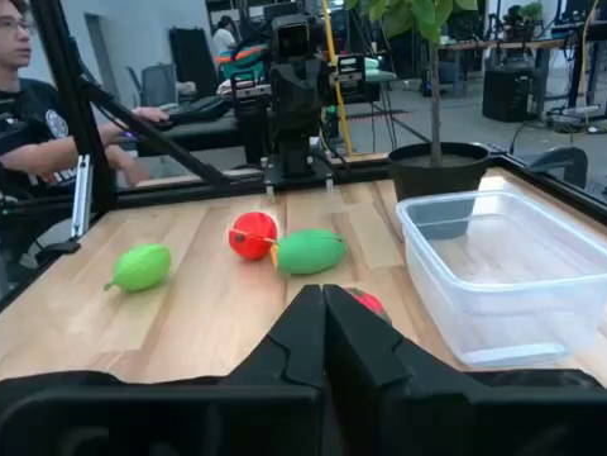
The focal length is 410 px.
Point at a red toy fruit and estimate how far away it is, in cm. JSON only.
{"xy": [253, 233], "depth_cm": 49.4}
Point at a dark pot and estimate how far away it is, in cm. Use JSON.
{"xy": [421, 179], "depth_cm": 47.0}
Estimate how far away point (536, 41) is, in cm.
371.7
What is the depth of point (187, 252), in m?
0.559
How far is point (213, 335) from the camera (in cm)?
38.8
